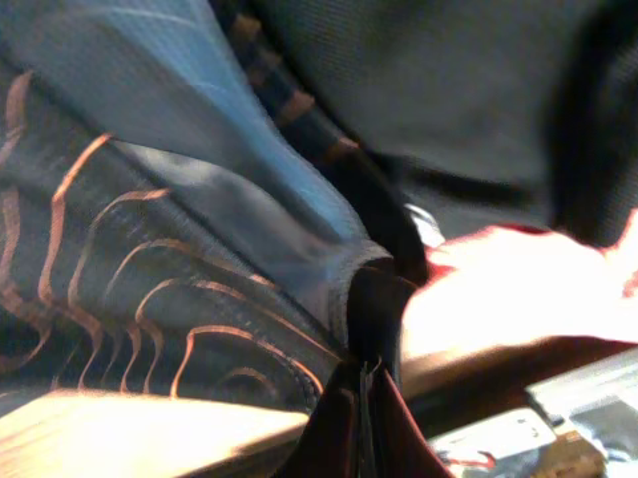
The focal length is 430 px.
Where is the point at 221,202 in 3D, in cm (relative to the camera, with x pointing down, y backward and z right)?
(-1.2, -14.5, -3.2)

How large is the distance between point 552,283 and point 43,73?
17.2 centimetres

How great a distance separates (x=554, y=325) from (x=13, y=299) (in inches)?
8.66

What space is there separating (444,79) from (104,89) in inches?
3.36

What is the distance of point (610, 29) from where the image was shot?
0.08 metres

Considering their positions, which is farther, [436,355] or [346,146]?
[436,355]

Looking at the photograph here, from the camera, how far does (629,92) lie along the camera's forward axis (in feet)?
0.27

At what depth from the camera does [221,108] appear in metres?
0.11

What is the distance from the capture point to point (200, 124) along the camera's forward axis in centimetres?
12.0

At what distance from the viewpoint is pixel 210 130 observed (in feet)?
0.40

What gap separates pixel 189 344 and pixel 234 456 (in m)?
0.14

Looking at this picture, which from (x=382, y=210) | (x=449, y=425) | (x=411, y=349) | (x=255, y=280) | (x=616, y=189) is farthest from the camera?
(x=449, y=425)

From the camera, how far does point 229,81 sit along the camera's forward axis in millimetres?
105

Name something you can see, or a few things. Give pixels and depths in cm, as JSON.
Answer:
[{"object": "jersey", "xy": [134, 266], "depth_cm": 16.5}]

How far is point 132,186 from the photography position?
0.463 feet

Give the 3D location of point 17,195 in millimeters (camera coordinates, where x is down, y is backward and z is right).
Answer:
(-14, -144, -95)

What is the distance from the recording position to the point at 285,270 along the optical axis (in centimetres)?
16.4

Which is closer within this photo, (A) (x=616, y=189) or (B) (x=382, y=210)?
(A) (x=616, y=189)
